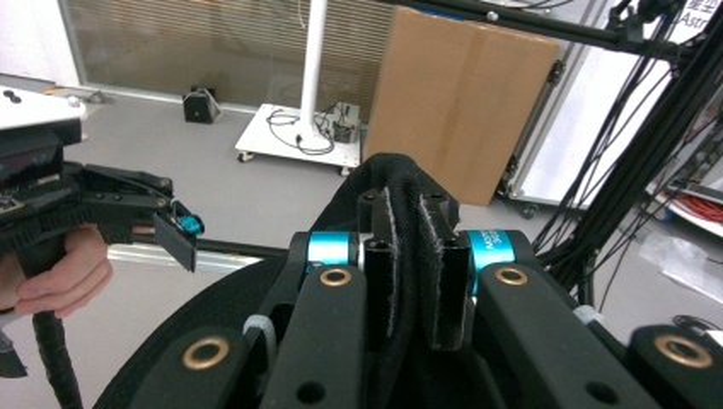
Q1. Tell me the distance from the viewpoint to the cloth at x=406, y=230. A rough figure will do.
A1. Approximately 10 cm.

